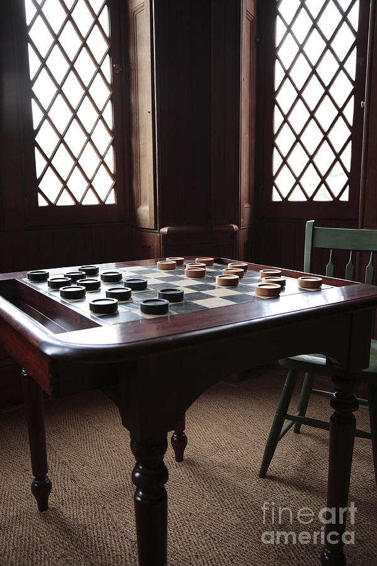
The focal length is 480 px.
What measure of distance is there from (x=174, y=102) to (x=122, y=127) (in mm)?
356

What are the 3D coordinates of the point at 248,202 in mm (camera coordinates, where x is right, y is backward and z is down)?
(359, -2857, -483)

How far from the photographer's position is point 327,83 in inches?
101

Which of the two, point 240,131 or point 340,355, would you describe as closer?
point 340,355

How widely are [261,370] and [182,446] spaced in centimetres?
103

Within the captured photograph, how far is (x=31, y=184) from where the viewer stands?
7.97 ft

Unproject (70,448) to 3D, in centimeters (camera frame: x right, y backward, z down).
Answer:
(-50, -201, 70)

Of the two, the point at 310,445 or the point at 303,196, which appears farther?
the point at 303,196

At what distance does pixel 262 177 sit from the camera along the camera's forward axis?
113 inches

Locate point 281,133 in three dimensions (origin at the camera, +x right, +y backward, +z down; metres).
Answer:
(0.54, -2.79, -0.87)

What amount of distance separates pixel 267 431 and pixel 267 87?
75.4 inches

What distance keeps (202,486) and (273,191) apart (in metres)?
1.78

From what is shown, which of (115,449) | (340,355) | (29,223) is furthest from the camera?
(29,223)

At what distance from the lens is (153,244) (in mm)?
2652

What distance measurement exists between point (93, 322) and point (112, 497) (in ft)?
3.12

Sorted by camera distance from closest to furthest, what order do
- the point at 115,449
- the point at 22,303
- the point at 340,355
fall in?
1. the point at 340,355
2. the point at 22,303
3. the point at 115,449

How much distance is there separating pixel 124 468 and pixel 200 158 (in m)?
1.66

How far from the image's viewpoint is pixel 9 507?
1647mm

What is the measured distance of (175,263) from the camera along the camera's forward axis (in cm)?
171

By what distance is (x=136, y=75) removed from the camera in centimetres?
261

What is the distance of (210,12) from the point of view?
2521 mm

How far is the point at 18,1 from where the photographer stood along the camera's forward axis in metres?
2.27

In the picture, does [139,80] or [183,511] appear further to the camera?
[139,80]
